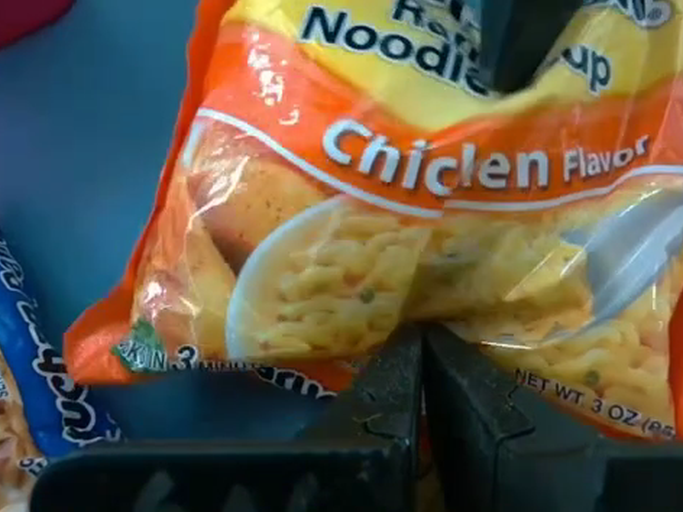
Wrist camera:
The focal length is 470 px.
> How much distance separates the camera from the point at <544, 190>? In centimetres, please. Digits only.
8.5
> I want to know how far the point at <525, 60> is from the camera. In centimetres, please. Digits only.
8.0
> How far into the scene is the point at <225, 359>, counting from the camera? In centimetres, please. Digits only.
9.0
